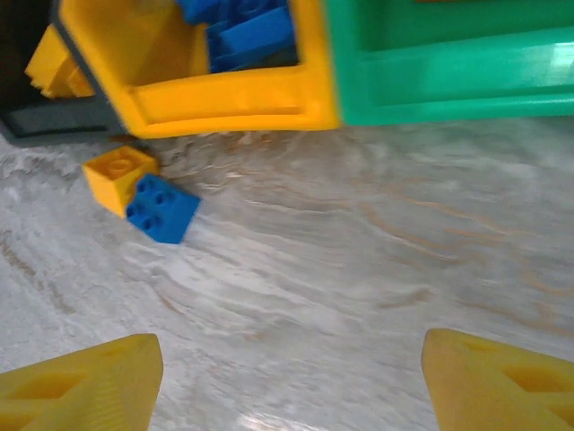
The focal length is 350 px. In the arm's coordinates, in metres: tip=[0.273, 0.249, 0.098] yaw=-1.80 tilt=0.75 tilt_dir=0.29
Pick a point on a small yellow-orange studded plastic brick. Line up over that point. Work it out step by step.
Small yellow-orange studded plastic brick: at (118, 175)
Going straight down, the gripper lands at: (364, 319)
Gap right in the image ≈ -0.139 m
Gap up in the image ≈ 0.084 m
Image right, in the arm's axes = (cos(yaw), sin(yaw)) = (cos(-1.80), sin(-1.80)) = (-0.227, -0.974)
Image up, in the arm's axes = (-sin(yaw), cos(yaw)) = (0.974, -0.227)
Move = gap right × image right + gap up × image up = -0.139 × (-0.227, -0.974) + 0.084 × (0.974, -0.227) = (0.113, 0.116) m
Goal = tip + move = (0.273, 0.249) + (0.113, 0.116) = (0.386, 0.365) m
Length of the move = √(0.113² + 0.116²) = 0.162 m
Lined up already (within 0.02 m)? 0.162 ≥ 0.02, so no
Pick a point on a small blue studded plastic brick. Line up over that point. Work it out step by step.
Small blue studded plastic brick: at (161, 207)
Going straight down, the gripper lands at: (364, 319)
Gap right in the image ≈ -0.103 m
Gap up in the image ≈ 0.060 m
Image right, in the arm's axes = (cos(yaw), sin(yaw)) = (cos(-1.80), sin(-1.80)) = (-0.227, -0.974)
Image up, in the arm's axes = (-sin(yaw), cos(yaw)) = (0.974, -0.227)
Move = gap right × image right + gap up × image up = -0.103 × (-0.227, -0.974) + 0.060 × (0.974, -0.227) = (0.082, 0.087) m
Goal = tip + move = (0.273, 0.249) + (0.082, 0.087) = (0.355, 0.336) m
Length of the move = √(0.082² + 0.087²) = 0.120 m
Lined up already (within 0.02 m)? 0.120 ≥ 0.02, so no
